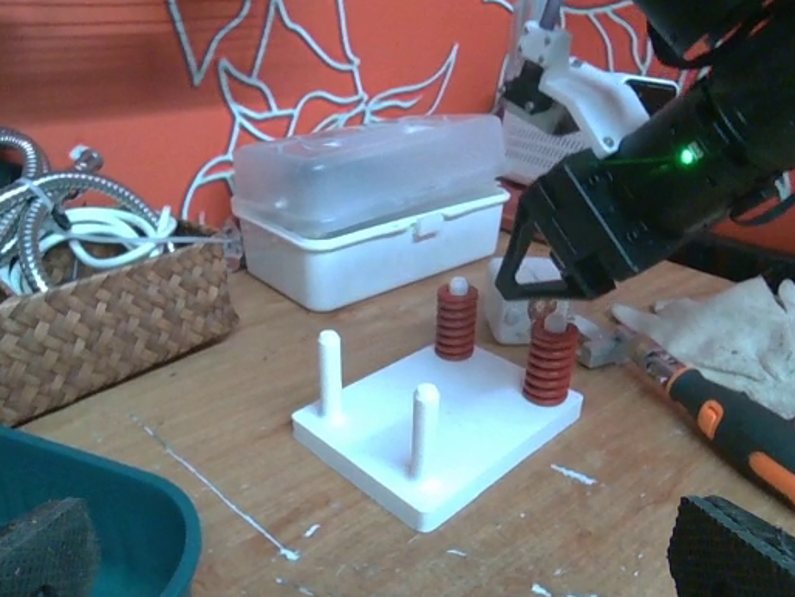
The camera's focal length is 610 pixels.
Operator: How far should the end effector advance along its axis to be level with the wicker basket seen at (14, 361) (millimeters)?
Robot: 252
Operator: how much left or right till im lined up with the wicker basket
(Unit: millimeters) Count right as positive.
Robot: -231
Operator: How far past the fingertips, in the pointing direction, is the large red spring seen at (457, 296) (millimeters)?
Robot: 323
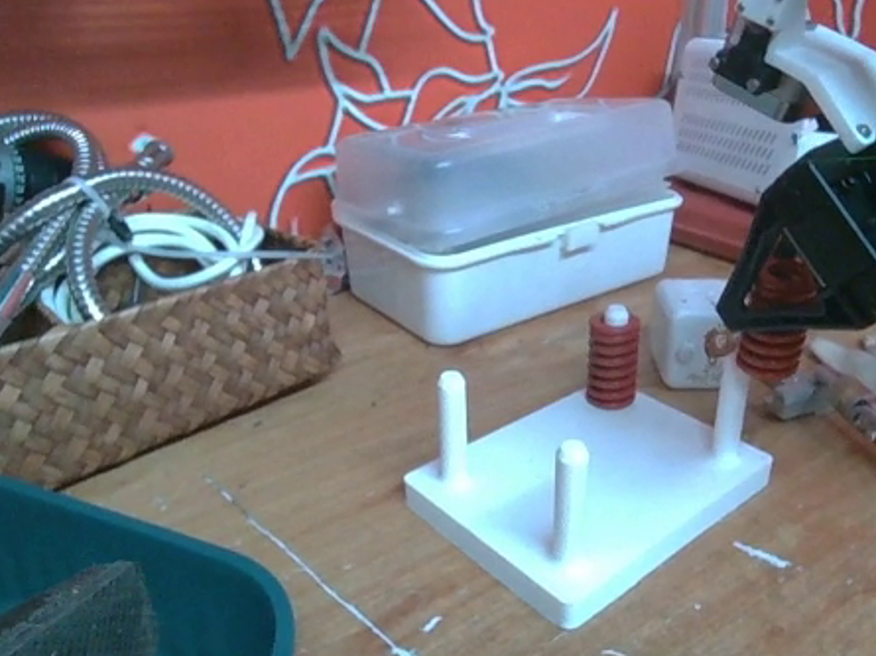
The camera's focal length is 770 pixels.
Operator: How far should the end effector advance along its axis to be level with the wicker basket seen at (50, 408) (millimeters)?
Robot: 249
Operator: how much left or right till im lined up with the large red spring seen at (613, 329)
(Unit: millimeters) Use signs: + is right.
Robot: +53
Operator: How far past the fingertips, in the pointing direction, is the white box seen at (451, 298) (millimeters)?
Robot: 418
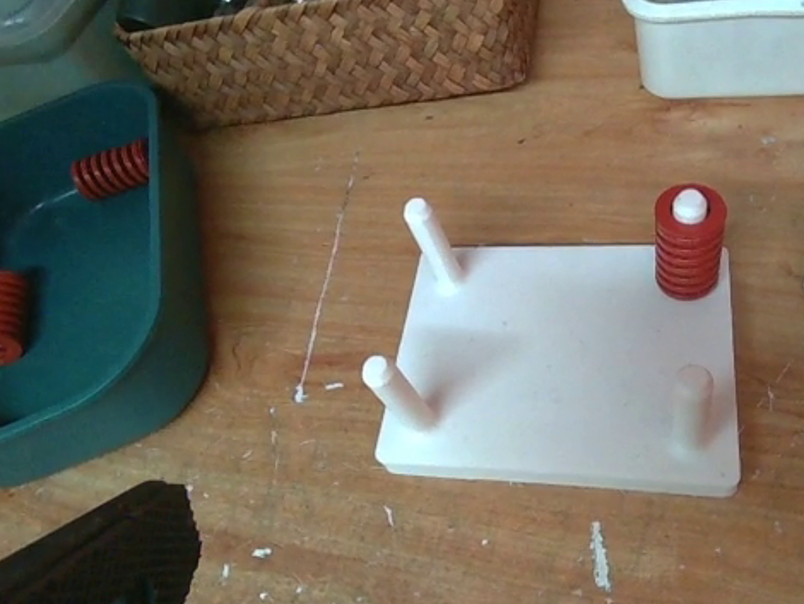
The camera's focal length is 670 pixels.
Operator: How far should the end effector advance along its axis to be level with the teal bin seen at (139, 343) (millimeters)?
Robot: 185
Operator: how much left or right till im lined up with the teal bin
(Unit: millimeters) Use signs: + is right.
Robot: -171
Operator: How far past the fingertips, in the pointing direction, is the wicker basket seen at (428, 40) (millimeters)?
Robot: 348
